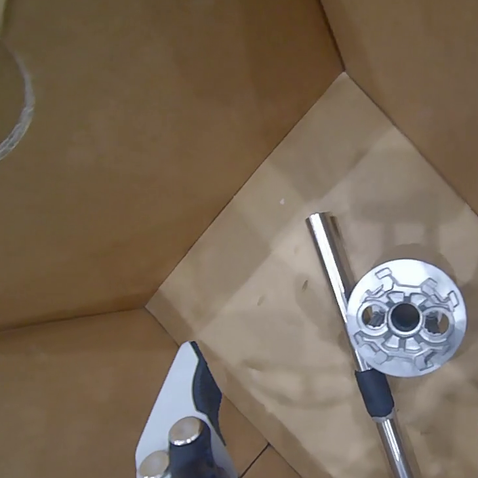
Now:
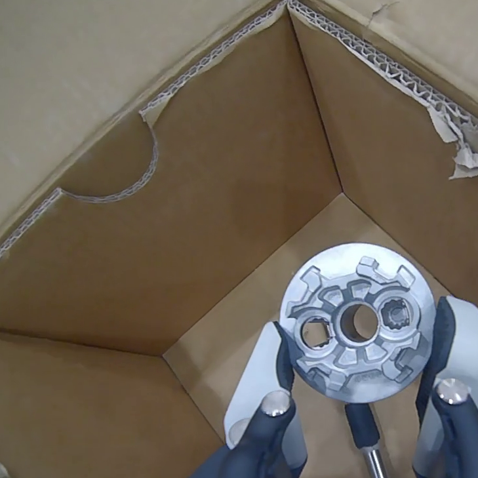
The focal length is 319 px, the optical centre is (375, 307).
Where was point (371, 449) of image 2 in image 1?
[385, 419]
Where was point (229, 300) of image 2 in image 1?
[211, 239]
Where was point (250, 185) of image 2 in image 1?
[199, 91]
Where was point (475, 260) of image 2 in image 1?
out of view
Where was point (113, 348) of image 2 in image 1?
[82, 312]
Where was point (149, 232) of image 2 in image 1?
[65, 187]
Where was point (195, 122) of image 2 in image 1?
[72, 6]
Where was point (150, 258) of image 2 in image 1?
[83, 215]
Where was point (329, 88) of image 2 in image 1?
out of view
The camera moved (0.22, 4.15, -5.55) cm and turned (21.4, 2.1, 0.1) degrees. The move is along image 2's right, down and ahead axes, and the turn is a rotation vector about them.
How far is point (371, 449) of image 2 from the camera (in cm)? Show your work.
In image 1: (385, 419)
Lens distortion: small
Corrected for the turn = (385, 419) rotated by (-21.4, -2.1, -0.1) degrees = (375, 582)
Shift in y = 582 - 449 = 133 px
Pixels from centre = 582 - 307 = 275 px
Depth = (focal length * move down - pixels from centre * move ahead) / shift = (319 * 4.15 - 275 * (-5.55)) / 133 = (1323.85 - (-1526.25)) / 133 = 2850.1 / 133 = 21.4 cm
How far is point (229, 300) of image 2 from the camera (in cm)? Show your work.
In image 1: (211, 239)
Lens distortion: small
Corrected for the turn = (211, 239) rotated by (-21.4, -2.1, -0.1) degrees = (197, 360)
Shift in y = 360 - 300 = 60 px
Pixels from centre = 360 - 307 = 53 px
Depth = (focal length * move down - pixels from centre * move ahead) / shift = (319 * 4.15 - 53 * (-5.55)) / 60 = (1323.85 - (-294.15)) / 60 = 1618 / 60 = 27.0 cm
